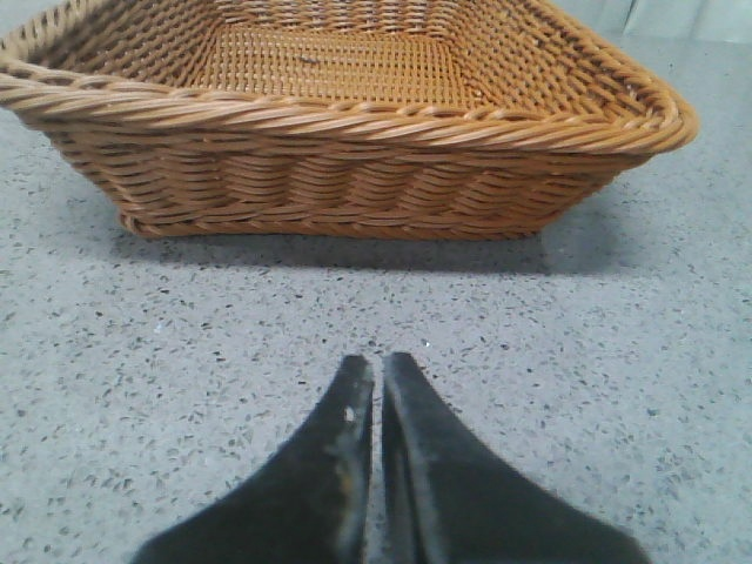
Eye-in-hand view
Question: How far is it, along the gripper's heading, from the fingertips to the brown basket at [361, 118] in centimetres?
Answer: 7.8 centimetres

Question: Vertical offset of the brown basket w.r.t. gripper axis, tool frame. Use centimetres.
Answer: 5.1 centimetres up

